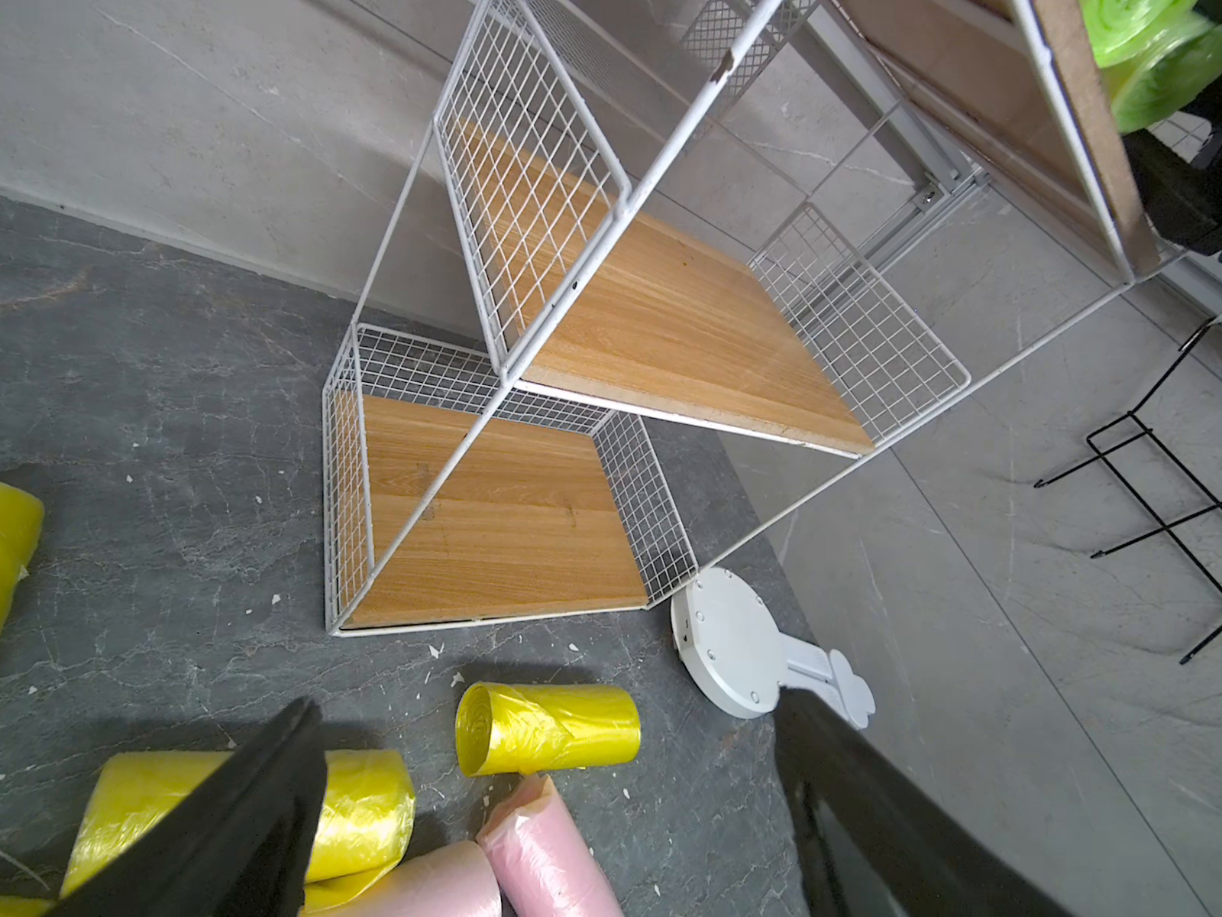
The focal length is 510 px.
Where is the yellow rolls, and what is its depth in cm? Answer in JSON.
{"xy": [548, 727], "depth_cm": 33.0}
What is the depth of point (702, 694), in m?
0.489
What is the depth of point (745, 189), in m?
0.592
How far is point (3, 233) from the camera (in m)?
0.365
